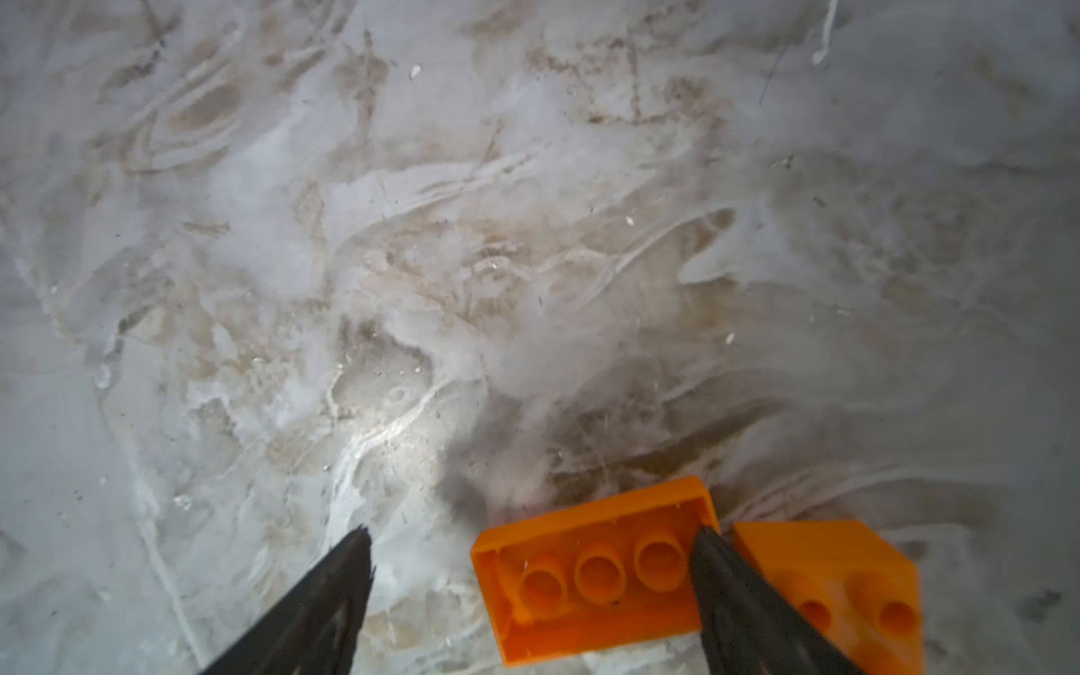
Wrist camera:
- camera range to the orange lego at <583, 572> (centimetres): 9.4
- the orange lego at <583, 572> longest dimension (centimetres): 5.3
